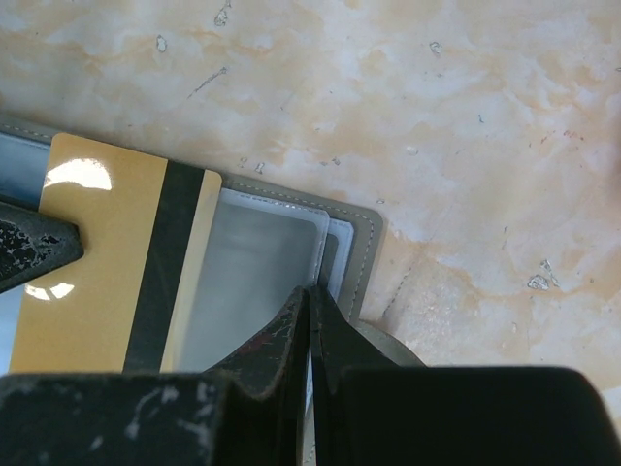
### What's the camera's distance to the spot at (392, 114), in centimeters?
about 15.5 cm

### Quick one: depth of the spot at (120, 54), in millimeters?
about 157 mm

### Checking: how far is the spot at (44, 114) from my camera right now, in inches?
about 6.3 in

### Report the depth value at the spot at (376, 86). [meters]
about 0.155 m

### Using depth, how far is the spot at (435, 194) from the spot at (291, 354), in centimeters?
about 9.4 cm

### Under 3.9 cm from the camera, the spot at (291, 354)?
no

